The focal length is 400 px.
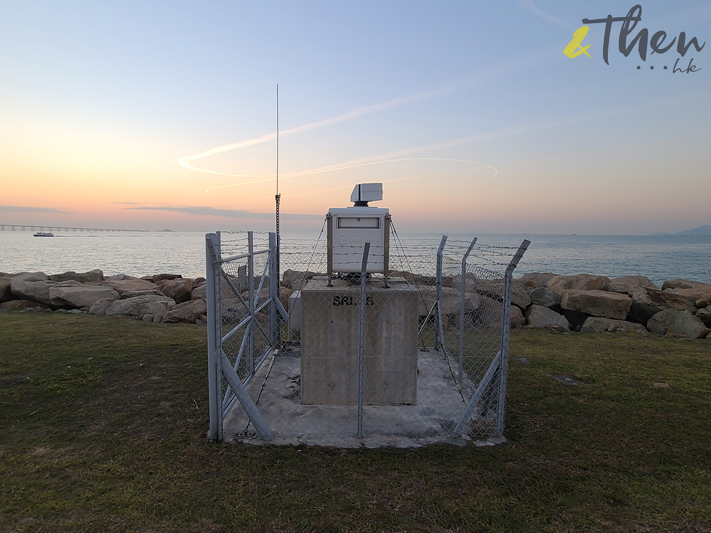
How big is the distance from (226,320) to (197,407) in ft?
4.74

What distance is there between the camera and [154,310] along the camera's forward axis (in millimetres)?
12664

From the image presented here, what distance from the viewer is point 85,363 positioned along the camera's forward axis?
24.8 ft

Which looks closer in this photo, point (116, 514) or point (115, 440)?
point (116, 514)

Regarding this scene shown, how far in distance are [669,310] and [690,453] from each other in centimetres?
925

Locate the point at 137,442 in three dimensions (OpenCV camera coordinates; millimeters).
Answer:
(-2633, 2132, 4852)

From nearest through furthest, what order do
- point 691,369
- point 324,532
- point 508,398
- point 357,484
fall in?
1. point 324,532
2. point 357,484
3. point 508,398
4. point 691,369

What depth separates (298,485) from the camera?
4062mm

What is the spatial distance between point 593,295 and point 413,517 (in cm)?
1219

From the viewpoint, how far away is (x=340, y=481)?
4145 mm

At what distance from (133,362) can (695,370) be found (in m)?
10.9

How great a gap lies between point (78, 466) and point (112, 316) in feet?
29.2

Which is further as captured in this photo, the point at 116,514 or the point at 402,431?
the point at 402,431

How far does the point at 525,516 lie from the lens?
366cm

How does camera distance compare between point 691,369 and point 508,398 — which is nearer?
point 508,398

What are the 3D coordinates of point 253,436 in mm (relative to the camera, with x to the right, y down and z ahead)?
(-1283, 2138, 5035)

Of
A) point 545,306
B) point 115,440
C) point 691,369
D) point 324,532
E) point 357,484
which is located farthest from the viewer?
point 545,306

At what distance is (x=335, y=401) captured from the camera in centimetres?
584

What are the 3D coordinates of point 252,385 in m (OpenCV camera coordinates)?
(-1.71, 1.98, 6.66)

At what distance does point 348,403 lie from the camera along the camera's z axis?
5828mm

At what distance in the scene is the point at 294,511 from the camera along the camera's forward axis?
145 inches

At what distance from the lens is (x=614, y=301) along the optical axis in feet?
42.4

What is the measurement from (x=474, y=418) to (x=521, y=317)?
772 cm
